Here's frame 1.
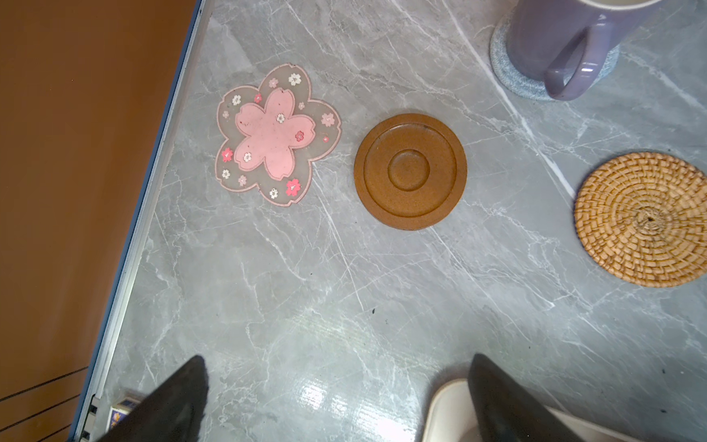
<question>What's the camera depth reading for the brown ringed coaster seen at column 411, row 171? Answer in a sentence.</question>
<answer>Measured from the camera, the brown ringed coaster seen at column 411, row 171 is 27.4 centimeters away.</answer>
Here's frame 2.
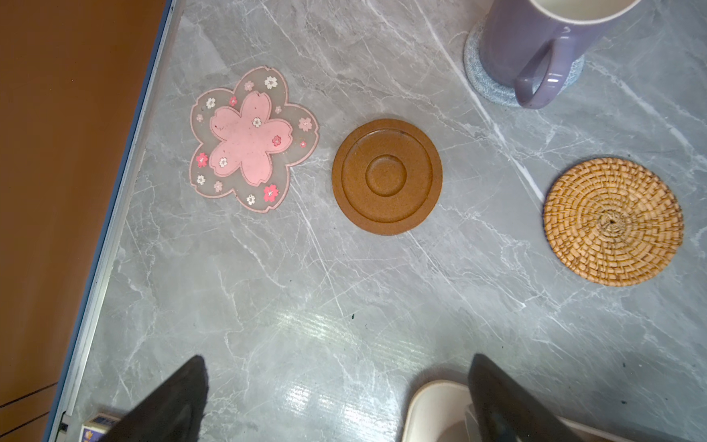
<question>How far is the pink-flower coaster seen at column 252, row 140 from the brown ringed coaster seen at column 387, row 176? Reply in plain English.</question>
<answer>Straight-line distance, the pink-flower coaster seen at column 252, row 140 to the brown ringed coaster seen at column 387, row 176: 15.4 centimeters.</answer>
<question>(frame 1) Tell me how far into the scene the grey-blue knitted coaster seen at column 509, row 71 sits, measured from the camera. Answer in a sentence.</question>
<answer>The depth of the grey-blue knitted coaster seen at column 509, row 71 is 27.2 centimeters.</answer>
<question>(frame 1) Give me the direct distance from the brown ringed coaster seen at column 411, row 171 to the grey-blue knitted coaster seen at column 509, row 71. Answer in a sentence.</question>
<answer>The straight-line distance between the brown ringed coaster seen at column 411, row 171 and the grey-blue knitted coaster seen at column 509, row 71 is 13.1 centimeters.</answer>
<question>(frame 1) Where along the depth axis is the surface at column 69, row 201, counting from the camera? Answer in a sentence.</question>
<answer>Relative to the camera, the surface at column 69, row 201 sits at a depth of 28.6 centimeters.</answer>
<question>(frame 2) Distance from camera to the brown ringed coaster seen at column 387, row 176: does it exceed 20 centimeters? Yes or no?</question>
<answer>yes</answer>
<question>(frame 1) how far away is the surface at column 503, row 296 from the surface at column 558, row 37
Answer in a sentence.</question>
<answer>Going straight from the surface at column 558, row 37 to the surface at column 503, row 296 covers 20.0 centimeters.</answer>
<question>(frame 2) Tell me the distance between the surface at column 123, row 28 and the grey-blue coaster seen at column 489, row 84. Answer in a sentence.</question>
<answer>The distance of the surface at column 123, row 28 from the grey-blue coaster seen at column 489, row 84 is about 43.3 centimeters.</answer>
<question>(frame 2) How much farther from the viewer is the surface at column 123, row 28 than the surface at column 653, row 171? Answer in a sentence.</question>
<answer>From the viewpoint, the surface at column 123, row 28 is farther than the surface at column 653, row 171 by approximately 5.4 centimeters.</answer>
